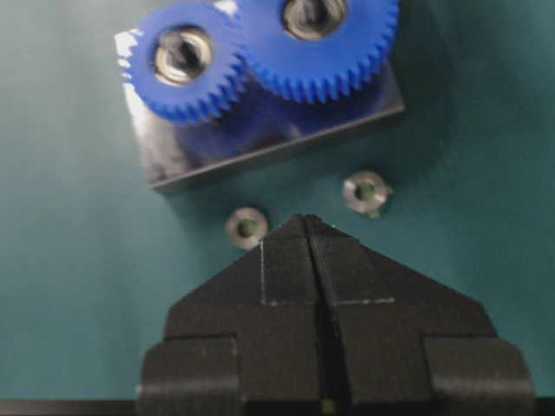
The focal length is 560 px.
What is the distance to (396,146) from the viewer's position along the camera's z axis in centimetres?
32.8

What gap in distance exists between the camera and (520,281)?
0.302 metres

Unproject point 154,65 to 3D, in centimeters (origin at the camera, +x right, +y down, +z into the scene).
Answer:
(-6.1, -7.8, 29.1)

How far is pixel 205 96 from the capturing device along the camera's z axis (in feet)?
0.932

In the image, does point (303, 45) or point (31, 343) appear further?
point (31, 343)

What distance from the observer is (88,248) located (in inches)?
13.55

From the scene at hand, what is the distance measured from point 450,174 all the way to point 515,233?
0.156ft

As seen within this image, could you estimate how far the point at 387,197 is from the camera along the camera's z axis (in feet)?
1.053

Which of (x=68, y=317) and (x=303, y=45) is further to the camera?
(x=68, y=317)

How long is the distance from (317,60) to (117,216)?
154 mm

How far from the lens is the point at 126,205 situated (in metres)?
0.343

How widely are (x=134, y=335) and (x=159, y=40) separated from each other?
0.168 metres

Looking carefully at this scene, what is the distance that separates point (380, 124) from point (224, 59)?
0.318ft

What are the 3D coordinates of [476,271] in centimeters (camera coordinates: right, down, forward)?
(11.0, 3.0, 30.7)

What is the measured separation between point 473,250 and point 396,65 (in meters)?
0.118

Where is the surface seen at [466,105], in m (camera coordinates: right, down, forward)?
(0.111, -0.064, 0.325)

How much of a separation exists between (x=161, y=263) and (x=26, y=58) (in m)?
0.174

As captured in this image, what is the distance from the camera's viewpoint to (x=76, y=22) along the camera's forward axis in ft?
1.240

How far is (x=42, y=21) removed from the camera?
15.19 inches

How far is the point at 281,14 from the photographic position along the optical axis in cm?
28.6
